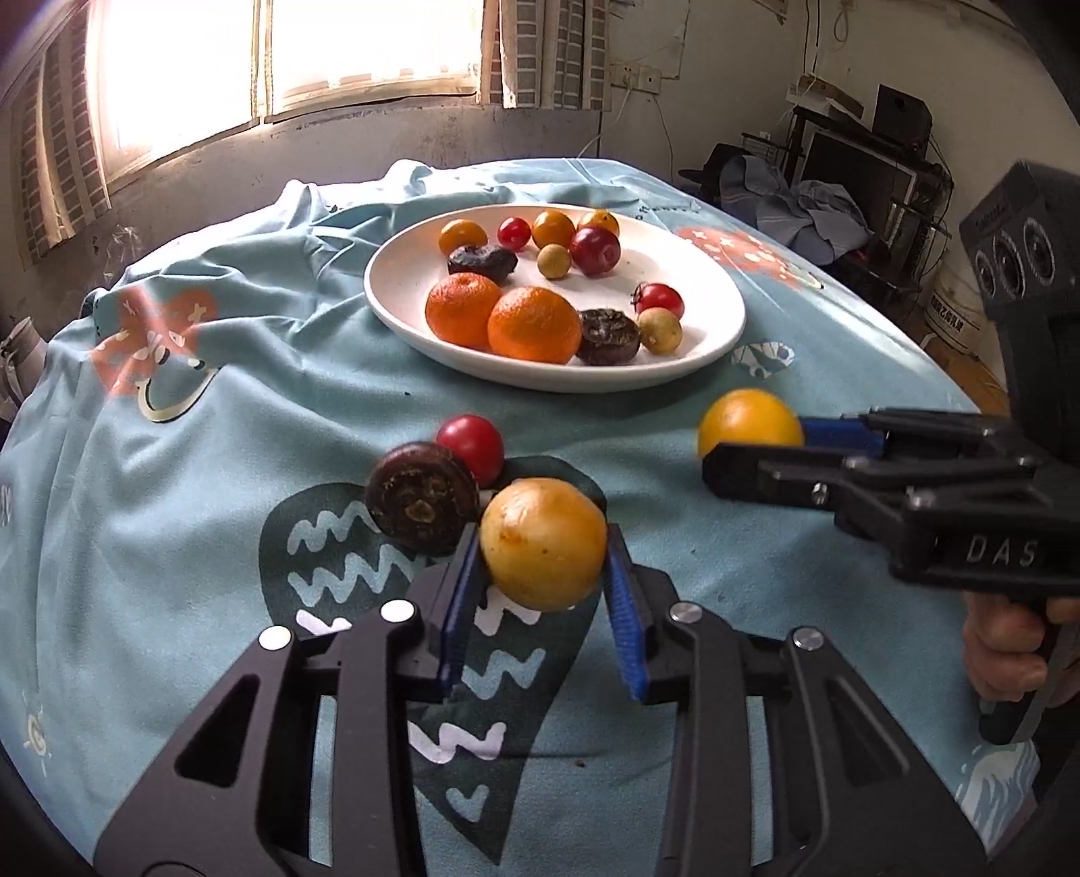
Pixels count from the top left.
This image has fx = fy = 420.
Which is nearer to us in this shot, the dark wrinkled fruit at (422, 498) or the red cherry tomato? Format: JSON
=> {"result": "dark wrinkled fruit"}
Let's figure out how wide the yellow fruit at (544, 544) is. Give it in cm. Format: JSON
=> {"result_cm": 3.4}
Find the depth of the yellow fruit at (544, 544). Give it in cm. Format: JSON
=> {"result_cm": 10.0}
